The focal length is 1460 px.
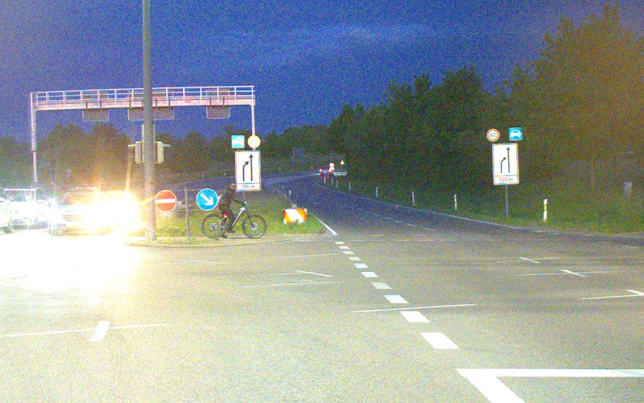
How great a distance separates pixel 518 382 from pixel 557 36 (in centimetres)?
6118

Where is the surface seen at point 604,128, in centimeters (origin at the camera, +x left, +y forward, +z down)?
(-1304, 6772, -336)

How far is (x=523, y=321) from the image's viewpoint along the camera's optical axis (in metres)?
17.4

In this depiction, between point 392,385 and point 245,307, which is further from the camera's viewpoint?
point 245,307

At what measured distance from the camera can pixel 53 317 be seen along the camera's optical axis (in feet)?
57.8

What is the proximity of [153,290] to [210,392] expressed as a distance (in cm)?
1148

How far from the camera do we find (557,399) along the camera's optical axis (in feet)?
35.2

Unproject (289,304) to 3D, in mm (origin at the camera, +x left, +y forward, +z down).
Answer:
(450, 19997, 1405)

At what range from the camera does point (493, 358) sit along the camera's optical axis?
531 inches

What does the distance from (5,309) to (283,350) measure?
20.0 ft

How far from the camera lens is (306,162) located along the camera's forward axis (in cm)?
7290

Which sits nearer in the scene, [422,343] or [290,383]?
[290,383]

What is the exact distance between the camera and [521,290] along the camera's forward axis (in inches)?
907

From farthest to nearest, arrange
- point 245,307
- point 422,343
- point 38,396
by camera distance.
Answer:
point 245,307
point 422,343
point 38,396

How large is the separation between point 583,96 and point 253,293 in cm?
5170

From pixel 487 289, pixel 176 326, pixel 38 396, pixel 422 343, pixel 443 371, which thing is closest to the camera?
pixel 38 396

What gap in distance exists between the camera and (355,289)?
22.9 metres

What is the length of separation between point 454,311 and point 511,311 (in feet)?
2.40

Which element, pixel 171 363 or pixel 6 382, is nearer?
pixel 6 382

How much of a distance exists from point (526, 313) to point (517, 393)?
7620mm

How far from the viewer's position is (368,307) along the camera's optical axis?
1943 cm

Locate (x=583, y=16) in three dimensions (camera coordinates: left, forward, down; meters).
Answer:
(-12.49, 70.02, -8.75)

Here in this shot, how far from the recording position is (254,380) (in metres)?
11.7
